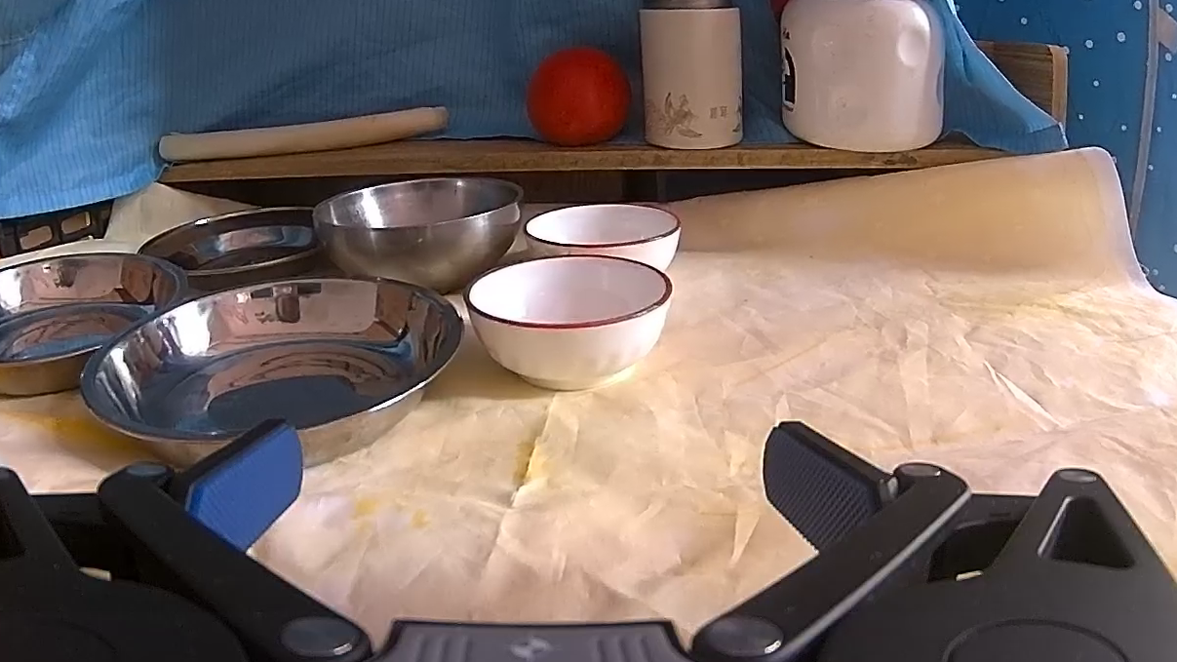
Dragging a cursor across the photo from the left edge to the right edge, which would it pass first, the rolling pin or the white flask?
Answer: the rolling pin
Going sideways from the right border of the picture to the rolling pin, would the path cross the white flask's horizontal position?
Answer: yes
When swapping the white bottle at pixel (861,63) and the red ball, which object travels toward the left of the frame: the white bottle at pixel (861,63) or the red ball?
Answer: the white bottle
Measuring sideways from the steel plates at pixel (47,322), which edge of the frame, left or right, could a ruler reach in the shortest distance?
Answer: left
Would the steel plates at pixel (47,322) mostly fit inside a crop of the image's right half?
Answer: no
